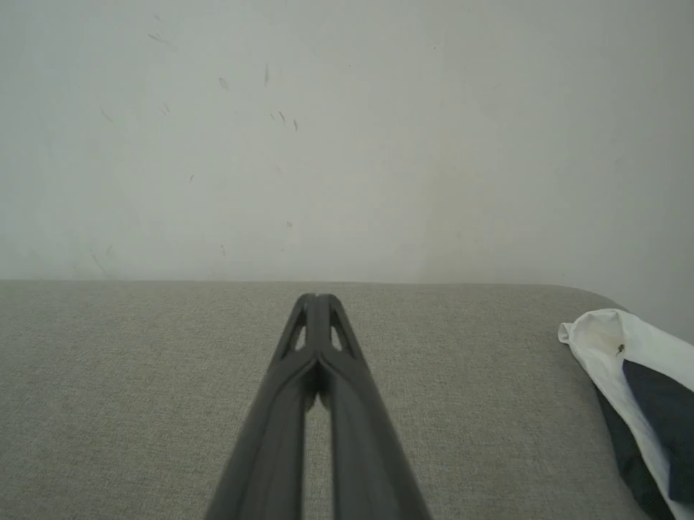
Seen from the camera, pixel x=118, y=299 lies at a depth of 0.435 m.
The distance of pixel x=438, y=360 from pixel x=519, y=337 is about 0.099 m.
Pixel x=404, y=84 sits 0.478 m from the camera.
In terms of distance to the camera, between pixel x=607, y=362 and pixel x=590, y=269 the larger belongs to pixel x=590, y=269.
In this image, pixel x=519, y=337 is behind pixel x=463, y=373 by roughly 0.054 m.
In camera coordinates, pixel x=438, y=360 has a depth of 0.329 m.
